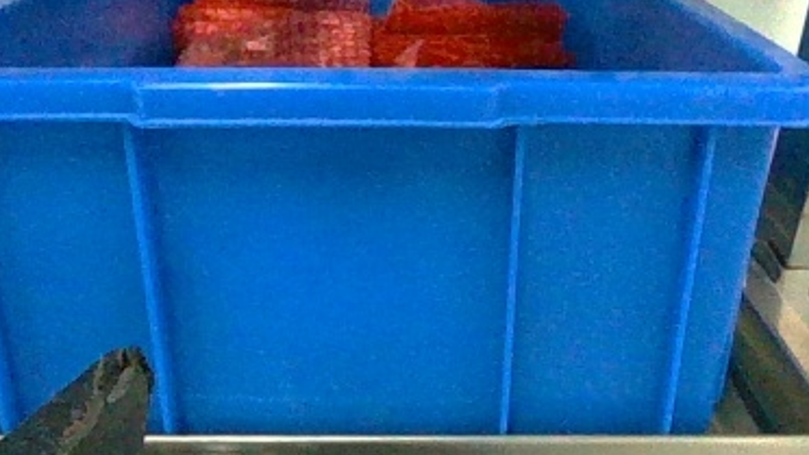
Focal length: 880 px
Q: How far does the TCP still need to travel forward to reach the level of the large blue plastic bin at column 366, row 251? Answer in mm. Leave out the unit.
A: 185
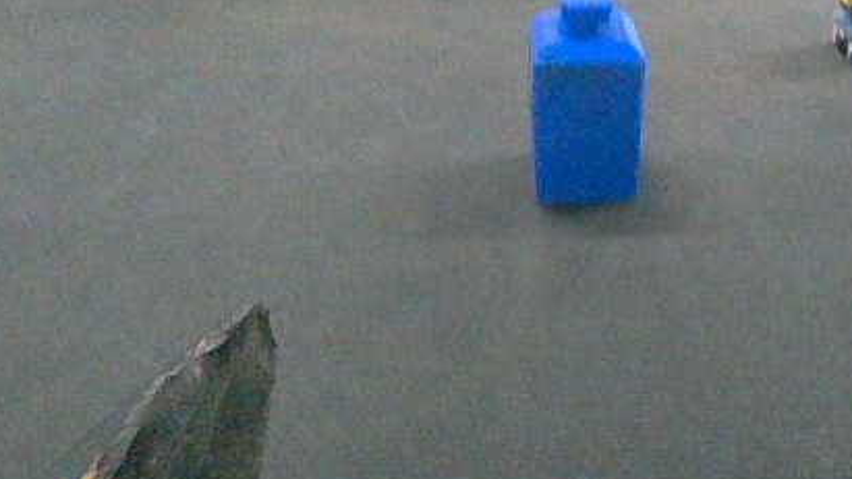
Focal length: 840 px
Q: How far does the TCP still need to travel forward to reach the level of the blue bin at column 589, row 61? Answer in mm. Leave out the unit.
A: 237
